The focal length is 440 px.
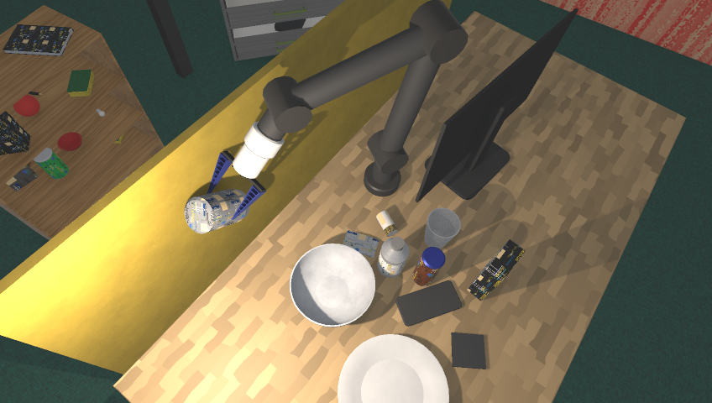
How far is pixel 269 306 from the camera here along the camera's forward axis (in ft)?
3.39

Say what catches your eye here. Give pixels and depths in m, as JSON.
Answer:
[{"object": "can", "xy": [428, 266], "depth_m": 0.964}, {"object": "jar", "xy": [214, 210], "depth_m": 0.925}, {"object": "tile", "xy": [468, 350], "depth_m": 1.003}, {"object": "cup", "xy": [441, 227], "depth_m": 1.135}]

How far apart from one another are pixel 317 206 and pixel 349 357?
1.314ft

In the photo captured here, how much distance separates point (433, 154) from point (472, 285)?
342 millimetres

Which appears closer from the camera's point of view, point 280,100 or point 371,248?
point 280,100

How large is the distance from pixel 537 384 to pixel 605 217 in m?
0.51

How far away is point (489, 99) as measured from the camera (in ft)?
3.13

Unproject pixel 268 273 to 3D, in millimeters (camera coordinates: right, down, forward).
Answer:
(-216, 177, 1072)

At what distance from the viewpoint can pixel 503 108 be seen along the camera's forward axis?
100.4 cm

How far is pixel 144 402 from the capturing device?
3.023ft

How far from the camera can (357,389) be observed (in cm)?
95.0

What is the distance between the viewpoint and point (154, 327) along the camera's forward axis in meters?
1.15

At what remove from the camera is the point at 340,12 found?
40.81 inches

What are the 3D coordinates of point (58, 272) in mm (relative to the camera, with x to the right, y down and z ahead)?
(-515, 123, 754)

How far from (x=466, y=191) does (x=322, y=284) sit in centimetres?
47.1

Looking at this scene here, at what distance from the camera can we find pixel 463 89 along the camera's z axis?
140.2cm

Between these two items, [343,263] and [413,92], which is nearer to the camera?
[413,92]

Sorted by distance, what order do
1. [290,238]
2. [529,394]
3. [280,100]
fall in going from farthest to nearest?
[290,238] → [529,394] → [280,100]
